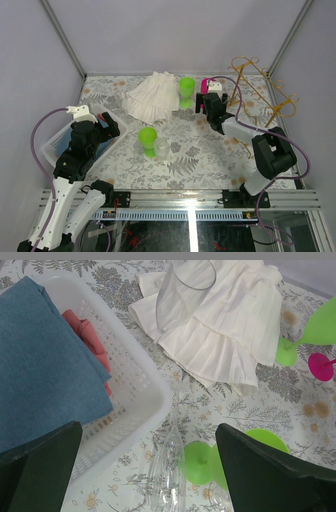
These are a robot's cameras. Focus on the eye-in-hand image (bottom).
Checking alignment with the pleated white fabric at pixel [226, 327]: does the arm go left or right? right
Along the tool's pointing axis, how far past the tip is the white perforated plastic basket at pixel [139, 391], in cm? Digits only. 15
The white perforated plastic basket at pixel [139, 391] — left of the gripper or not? yes
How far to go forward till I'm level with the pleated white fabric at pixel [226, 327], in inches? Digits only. 12
